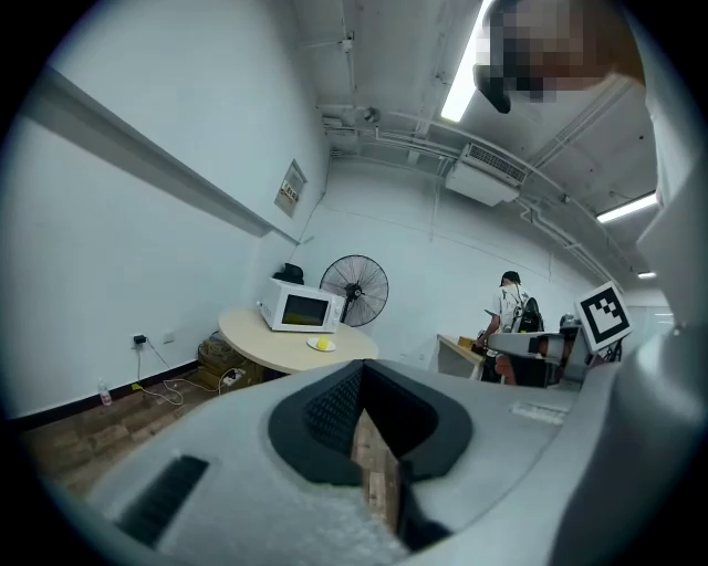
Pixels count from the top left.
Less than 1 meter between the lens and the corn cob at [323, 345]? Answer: yes
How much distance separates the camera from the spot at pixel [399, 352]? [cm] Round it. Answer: 221
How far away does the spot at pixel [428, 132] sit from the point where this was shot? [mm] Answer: 1683
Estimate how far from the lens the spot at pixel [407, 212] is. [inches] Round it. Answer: 92
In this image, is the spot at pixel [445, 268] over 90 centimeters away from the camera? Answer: yes
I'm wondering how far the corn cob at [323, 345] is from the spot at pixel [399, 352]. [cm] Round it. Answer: 174
